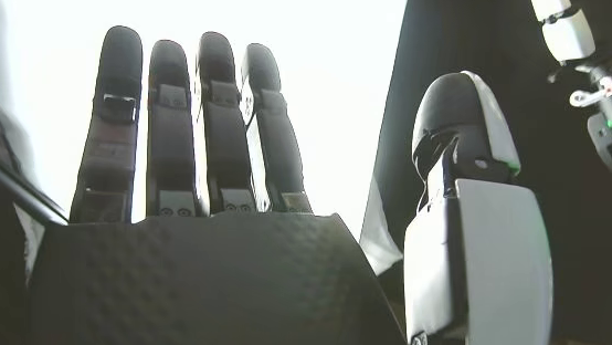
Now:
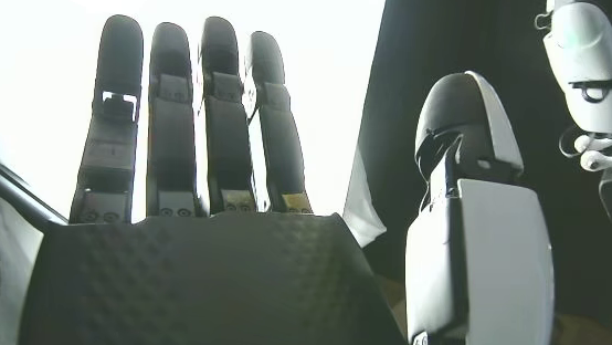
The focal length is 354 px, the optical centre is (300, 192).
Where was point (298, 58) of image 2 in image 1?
[317, 92]
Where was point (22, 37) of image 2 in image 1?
[66, 75]
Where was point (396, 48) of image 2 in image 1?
[409, 81]
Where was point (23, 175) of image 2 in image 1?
[59, 202]
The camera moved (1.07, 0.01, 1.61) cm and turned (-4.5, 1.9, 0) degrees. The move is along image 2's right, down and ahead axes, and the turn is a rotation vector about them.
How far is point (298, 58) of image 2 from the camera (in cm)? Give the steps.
In image 1: (317, 92)
Lens distortion: small
With the camera's turn undone = (317, 92) rotated by (4.5, -1.9, 0) degrees = (306, 61)
Parallax in x = 306 - 298 = 8 px, too small to triangulate
Depth by eye ≈ 53.1 cm
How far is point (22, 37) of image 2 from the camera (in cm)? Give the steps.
In image 1: (66, 75)
Lens distortion: too large to triangulate
Depth by eye ≈ 32.0 cm
